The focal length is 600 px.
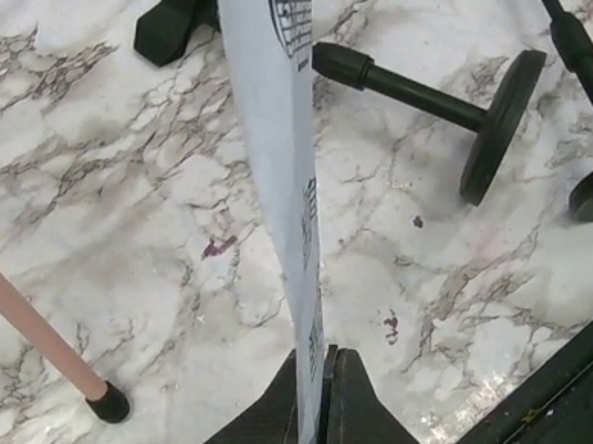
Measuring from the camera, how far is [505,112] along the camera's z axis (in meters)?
0.362

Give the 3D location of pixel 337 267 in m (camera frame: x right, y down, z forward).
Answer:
(0.029, 0.033, 0.427)

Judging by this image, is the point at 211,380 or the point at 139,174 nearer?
the point at 211,380

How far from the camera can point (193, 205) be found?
17.07 inches

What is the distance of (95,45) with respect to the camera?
1.535 ft

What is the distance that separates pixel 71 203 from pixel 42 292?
0.063m

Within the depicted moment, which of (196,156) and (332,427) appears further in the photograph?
(196,156)

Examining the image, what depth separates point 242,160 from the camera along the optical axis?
44.8 centimetres

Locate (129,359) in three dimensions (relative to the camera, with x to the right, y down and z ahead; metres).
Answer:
(-0.109, 0.090, 0.395)

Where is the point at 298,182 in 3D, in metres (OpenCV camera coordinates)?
(0.000, -0.005, 0.080)

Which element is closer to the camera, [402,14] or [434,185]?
[434,185]

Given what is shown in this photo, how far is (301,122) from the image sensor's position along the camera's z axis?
0.080 metres

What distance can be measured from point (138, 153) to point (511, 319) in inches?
11.62

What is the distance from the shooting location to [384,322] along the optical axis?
41.7 centimetres

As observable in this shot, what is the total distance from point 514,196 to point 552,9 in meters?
0.150

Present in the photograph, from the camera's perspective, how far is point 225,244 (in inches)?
16.77

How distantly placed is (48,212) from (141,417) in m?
0.152

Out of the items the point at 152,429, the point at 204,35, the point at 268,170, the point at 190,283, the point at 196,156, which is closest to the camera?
the point at 268,170

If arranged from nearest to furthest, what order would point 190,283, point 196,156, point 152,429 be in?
point 152,429 → point 190,283 → point 196,156

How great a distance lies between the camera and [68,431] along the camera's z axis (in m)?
0.377

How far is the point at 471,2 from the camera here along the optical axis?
20.26 inches

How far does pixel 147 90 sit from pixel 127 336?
0.592 feet

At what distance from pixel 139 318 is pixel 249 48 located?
0.356 m
